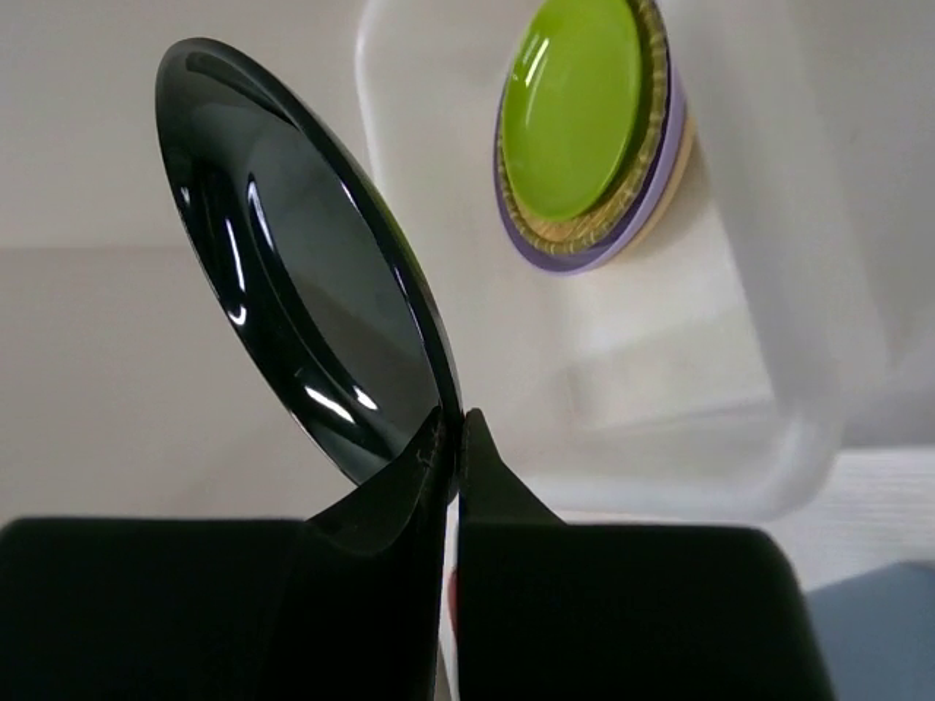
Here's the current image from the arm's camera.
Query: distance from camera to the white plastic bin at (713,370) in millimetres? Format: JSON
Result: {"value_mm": 349}
